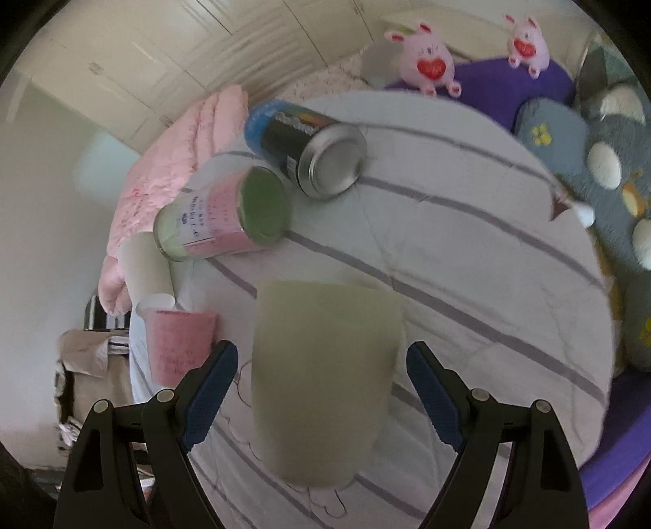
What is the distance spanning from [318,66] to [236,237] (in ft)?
5.892

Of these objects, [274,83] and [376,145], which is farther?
[274,83]

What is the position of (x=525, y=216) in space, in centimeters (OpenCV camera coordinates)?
(13.9, -4.2, 12.5)

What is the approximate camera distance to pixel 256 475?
156mm

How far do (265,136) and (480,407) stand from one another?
21.8 cm

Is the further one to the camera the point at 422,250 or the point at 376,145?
the point at 376,145

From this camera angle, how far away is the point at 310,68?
1.276 meters

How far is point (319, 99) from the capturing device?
250 millimetres

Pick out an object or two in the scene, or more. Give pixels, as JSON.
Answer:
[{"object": "pale green cup", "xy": [321, 383]}]

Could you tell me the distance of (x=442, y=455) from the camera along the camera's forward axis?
11.0 centimetres

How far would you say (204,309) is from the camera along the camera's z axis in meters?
0.230

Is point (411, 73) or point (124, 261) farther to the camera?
point (411, 73)

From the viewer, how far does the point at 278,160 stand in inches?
6.83

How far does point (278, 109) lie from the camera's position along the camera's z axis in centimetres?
17.9

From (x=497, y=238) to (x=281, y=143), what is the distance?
0.540ft

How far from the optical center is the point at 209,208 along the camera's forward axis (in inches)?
6.69

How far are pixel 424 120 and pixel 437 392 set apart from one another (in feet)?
0.709

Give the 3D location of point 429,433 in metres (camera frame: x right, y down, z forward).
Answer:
(0.065, 0.093, 0.119)
